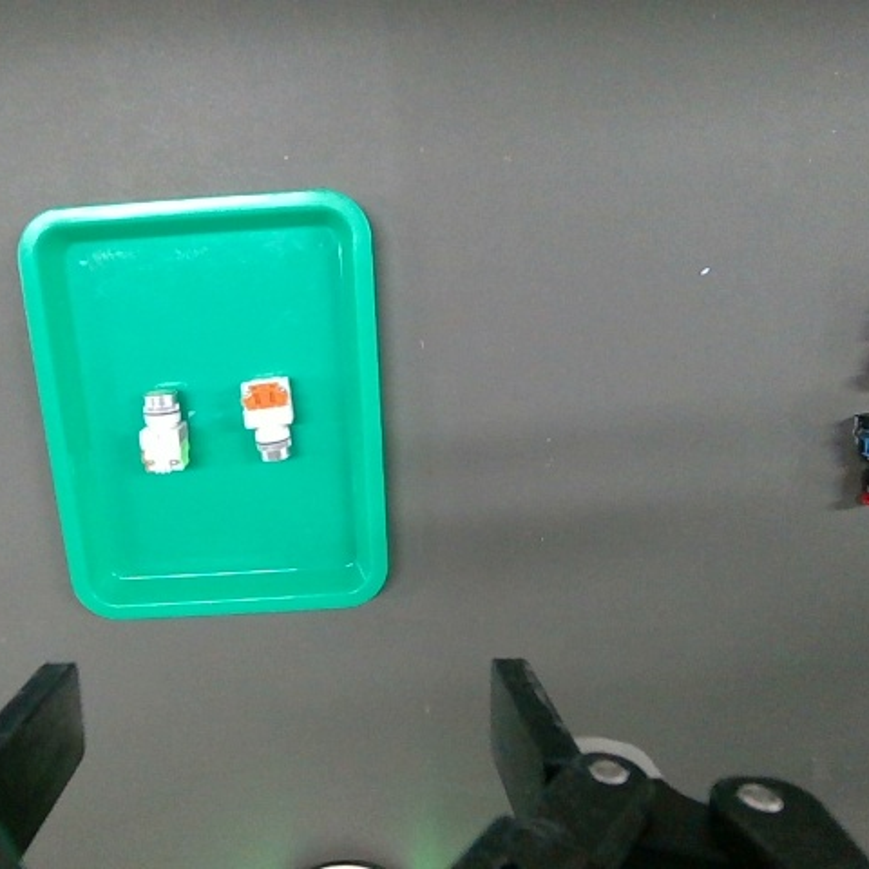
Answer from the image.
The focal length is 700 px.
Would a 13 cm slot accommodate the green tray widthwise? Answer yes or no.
no
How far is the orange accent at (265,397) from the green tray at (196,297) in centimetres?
about 9.7 cm
